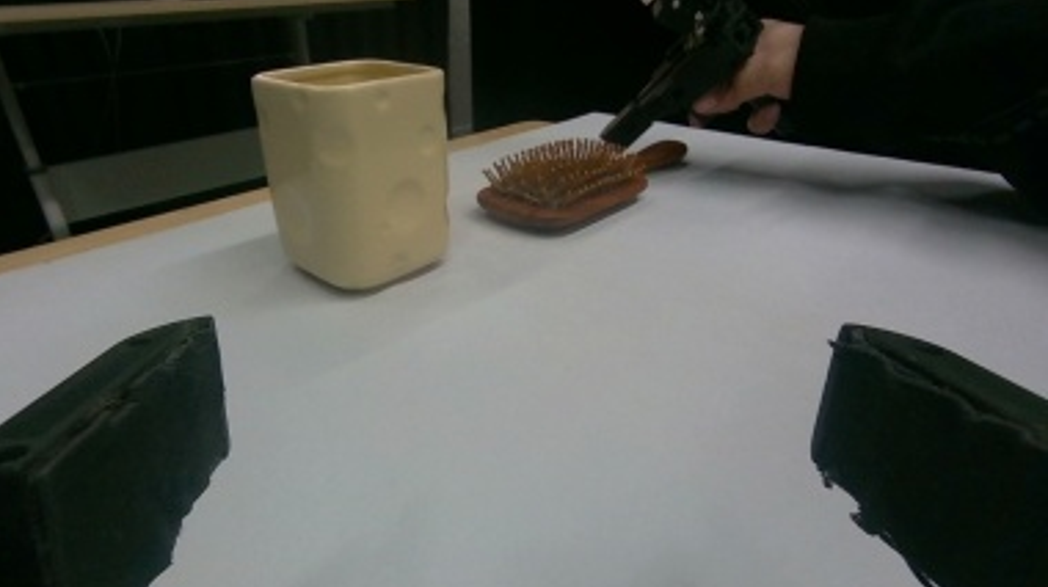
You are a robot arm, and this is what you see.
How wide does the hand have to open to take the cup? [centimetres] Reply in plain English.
Edge to edge, the cup spans 10.0 centimeters.

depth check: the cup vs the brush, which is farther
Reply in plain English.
Of the cup and the brush, the more distant from the viewpoint is the brush.

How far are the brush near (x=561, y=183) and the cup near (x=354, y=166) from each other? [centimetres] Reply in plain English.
The actual distance between the brush and the cup is close to 17.9 centimeters.

